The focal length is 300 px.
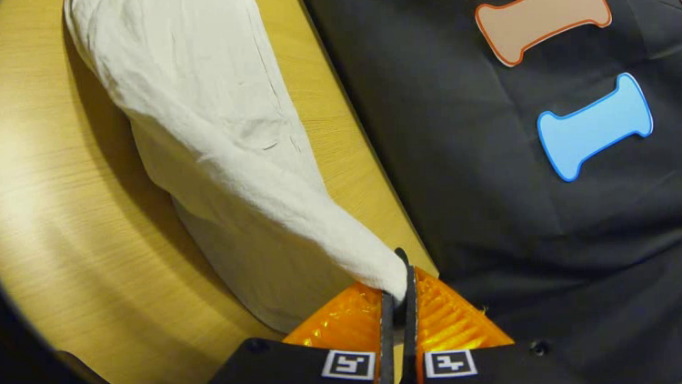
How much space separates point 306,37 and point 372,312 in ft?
1.976

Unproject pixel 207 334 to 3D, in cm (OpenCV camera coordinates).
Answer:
(-11.6, 13.7, 19.9)

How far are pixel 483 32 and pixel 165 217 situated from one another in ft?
1.831

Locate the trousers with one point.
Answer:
[195,77]

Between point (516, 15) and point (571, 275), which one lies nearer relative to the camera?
point (516, 15)

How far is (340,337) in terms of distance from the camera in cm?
8.5

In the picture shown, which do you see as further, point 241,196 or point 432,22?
point 432,22

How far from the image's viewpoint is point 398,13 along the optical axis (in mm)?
448

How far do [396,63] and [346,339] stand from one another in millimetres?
546

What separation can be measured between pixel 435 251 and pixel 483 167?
27.0 centimetres

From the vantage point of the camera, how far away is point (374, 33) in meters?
0.493

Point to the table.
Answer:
(43, 177)

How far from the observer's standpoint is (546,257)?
545mm

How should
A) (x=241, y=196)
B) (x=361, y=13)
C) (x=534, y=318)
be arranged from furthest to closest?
(x=534, y=318) → (x=361, y=13) → (x=241, y=196)

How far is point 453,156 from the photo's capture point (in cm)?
53.4

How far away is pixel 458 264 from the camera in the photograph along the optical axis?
0.652 m

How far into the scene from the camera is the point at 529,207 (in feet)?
1.657

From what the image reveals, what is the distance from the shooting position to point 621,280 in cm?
49.1

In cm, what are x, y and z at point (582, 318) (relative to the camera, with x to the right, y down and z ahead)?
(60.4, 43.1, 51.9)
